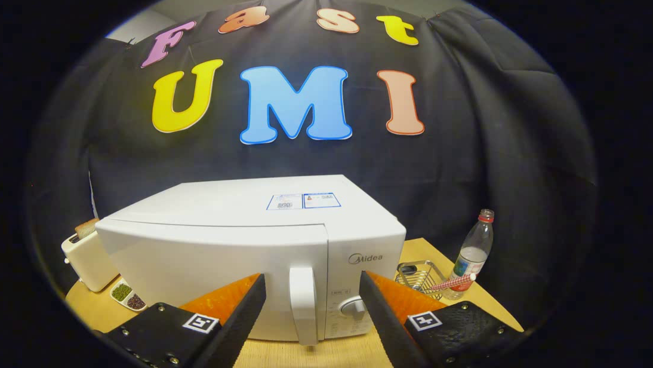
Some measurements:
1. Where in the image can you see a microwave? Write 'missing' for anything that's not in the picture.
x=249, y=245
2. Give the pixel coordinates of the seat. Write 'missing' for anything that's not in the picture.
missing
